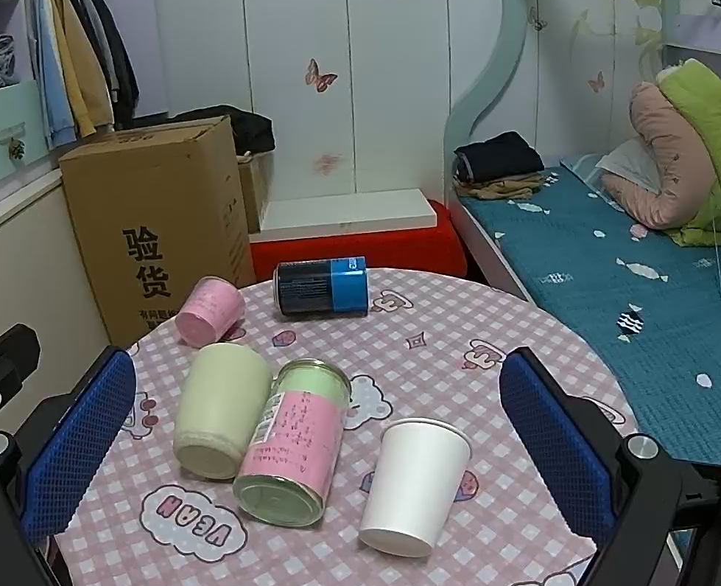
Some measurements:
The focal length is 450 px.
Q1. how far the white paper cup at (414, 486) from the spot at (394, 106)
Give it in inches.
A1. 65.1 in

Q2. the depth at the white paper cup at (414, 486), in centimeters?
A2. 28.9 cm

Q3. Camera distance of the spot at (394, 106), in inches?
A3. 66.7 in

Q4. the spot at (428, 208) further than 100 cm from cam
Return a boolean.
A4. true

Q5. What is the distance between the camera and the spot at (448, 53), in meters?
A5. 1.595 m

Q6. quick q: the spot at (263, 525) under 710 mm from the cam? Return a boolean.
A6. true

